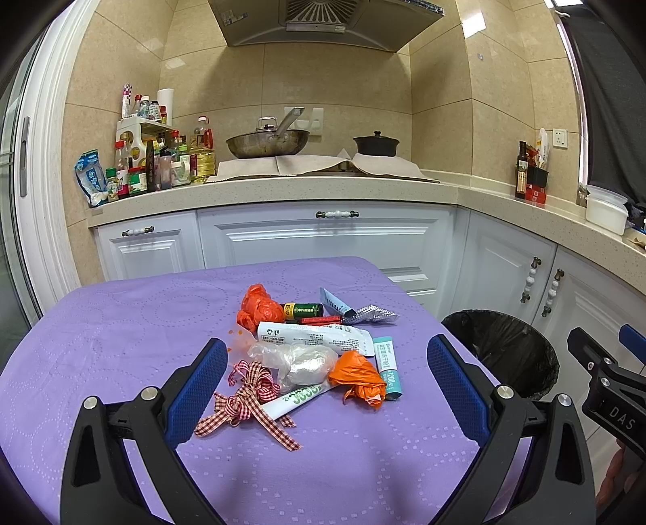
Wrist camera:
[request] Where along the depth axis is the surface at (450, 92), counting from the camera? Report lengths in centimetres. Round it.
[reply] Roughly 73 cm.
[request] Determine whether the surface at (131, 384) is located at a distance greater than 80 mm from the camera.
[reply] Yes
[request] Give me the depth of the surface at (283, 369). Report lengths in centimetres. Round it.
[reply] 21 cm.
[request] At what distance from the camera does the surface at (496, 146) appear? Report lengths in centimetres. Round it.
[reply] Roughly 72 cm.
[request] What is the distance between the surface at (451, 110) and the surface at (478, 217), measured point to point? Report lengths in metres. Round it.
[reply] Around 0.52 m.
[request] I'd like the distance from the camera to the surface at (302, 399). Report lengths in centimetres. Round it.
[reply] Maybe 20 cm.
